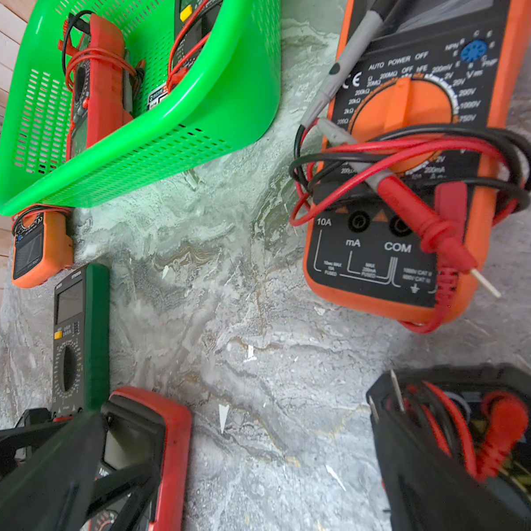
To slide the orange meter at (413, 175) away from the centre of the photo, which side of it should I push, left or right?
left

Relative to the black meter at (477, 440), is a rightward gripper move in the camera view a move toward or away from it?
toward

